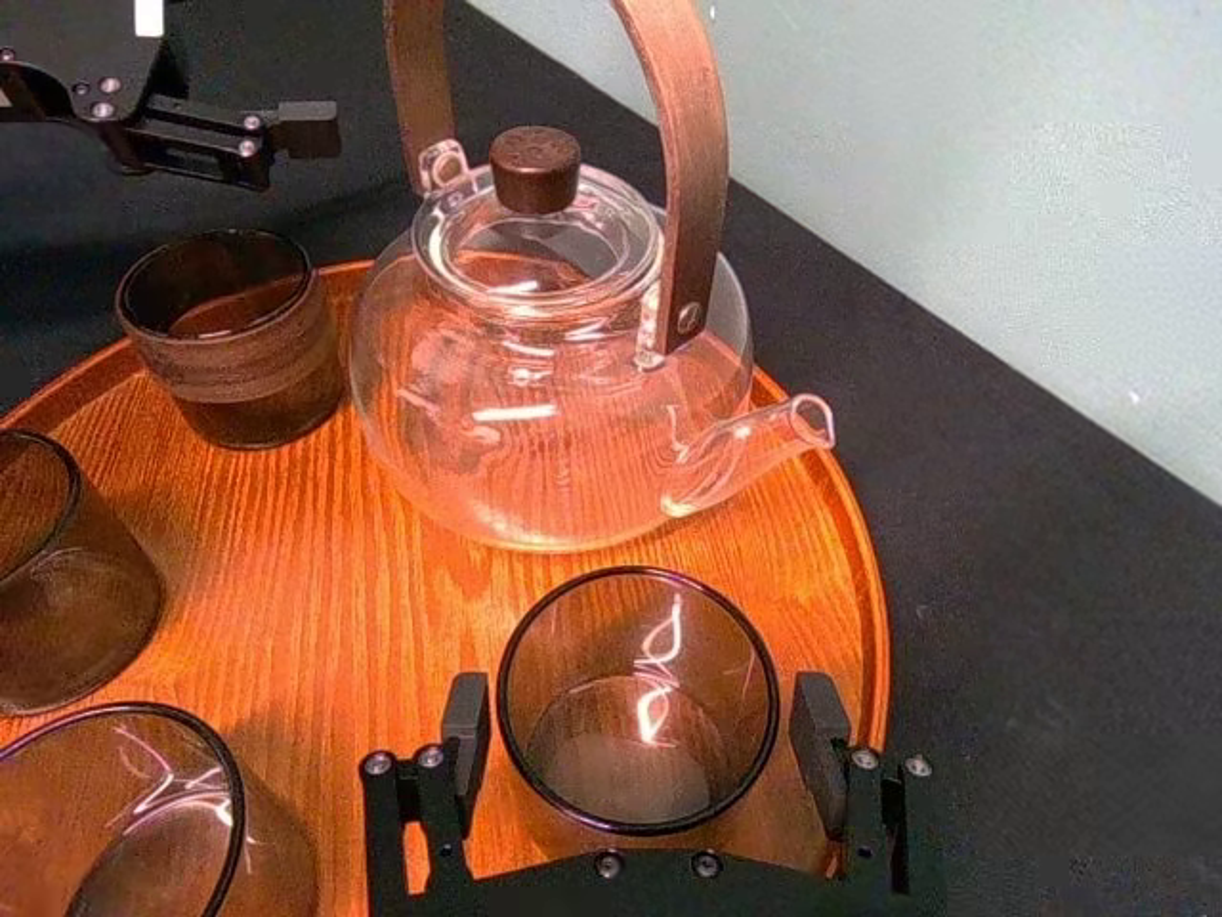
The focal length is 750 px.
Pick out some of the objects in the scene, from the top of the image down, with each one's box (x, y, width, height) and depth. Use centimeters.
1. clear glass teapot: [349, 0, 485, 550]; 22.1 cm
2. brown glass cup: [116, 229, 228, 220]; 25.9 cm
3. round wooden tray: [0, 342, 890, 575]; 25.1 cm
4. brown glass cup: [0, 430, 162, 284]; 21.2 cm
5. brown glass cup: [496, 567, 285, 289]; 21.4 cm
6. brown glass cup: [0, 703, 317, 214]; 20.0 cm

